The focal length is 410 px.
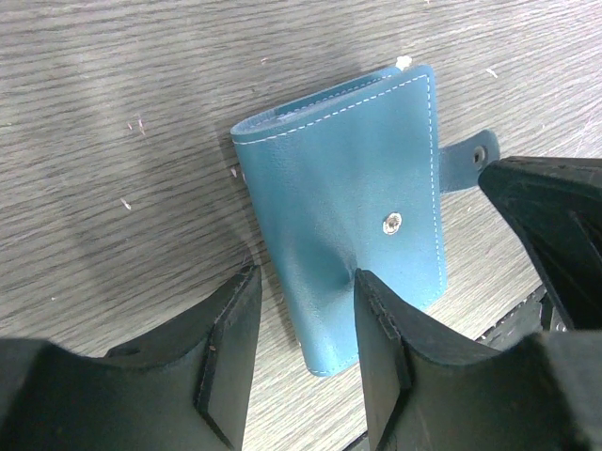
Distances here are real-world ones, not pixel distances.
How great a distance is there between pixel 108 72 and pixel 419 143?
0.101 m

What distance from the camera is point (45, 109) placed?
101mm

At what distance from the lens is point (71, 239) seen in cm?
11.3

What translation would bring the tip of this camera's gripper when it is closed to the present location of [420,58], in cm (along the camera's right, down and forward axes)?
(4.9, -8.8, 1.8)

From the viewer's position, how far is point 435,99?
0.140 metres

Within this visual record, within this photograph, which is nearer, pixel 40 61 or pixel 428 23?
pixel 40 61

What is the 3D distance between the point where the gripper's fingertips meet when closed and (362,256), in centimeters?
2.3

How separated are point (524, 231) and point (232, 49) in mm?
115

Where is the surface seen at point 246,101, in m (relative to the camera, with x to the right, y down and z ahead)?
(-0.017, -0.040, 0.130)

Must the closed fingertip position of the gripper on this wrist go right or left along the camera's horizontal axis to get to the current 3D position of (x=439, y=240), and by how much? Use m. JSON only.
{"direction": "right", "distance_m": 0.058}

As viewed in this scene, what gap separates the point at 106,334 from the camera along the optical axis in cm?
12.7

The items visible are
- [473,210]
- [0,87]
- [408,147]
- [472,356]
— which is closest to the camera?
[472,356]

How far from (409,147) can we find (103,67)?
9.8 centimetres

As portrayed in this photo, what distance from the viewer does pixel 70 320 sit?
12.0 cm

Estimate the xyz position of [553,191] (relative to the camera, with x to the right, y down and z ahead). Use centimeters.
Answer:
(7.8, -1.1, 12.2)

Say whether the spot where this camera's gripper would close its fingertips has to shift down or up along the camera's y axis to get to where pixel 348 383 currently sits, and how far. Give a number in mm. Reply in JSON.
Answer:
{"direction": "down", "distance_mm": 63}

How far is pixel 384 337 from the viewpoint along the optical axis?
8.3 centimetres

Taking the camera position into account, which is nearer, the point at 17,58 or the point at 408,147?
the point at 17,58

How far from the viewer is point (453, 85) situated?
0.184m

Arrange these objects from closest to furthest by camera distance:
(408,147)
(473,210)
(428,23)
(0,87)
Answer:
1. (0,87)
2. (408,147)
3. (428,23)
4. (473,210)

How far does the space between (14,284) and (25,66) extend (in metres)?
0.056

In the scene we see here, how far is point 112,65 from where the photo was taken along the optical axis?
0.349ft

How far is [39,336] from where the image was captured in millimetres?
116

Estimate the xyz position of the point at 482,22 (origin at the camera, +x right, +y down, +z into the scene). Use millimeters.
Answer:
(83, -93, 182)

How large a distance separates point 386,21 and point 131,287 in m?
0.131

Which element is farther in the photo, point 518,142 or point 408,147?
point 518,142

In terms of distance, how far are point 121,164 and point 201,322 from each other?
0.053 meters
